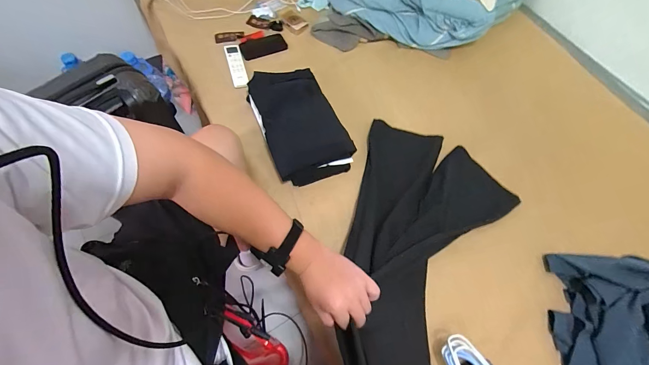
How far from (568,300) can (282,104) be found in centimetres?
78.4

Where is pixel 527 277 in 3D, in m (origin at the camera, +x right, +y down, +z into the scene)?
(0.448, 0.208, 0.668)

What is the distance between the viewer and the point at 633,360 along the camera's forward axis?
0.56 metres

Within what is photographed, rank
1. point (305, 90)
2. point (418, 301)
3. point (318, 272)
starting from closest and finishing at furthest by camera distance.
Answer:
point (318, 272) → point (418, 301) → point (305, 90)

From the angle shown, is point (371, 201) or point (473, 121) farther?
point (473, 121)

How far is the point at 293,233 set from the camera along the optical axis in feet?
1.59

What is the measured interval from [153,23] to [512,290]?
129.5 centimetres

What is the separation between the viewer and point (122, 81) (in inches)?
28.78

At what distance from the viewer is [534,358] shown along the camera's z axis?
604 mm

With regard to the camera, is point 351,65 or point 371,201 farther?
point 351,65

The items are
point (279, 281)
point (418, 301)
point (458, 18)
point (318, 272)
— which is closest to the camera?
point (318, 272)

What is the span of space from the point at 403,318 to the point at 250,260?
57.1 cm

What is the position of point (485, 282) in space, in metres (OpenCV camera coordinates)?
(0.350, 0.217, 0.658)

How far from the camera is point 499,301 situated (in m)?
0.65

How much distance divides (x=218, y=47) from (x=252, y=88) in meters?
0.24

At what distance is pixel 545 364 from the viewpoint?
598 millimetres

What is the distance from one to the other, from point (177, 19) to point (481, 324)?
1.18 metres

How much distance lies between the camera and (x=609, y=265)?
64.2 cm

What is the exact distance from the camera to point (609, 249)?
2.221 ft

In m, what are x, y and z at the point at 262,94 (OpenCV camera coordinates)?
(-0.162, -0.228, 0.791)

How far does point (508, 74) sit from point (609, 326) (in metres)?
0.69

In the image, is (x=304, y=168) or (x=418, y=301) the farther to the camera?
(x=304, y=168)

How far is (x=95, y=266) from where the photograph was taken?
304mm
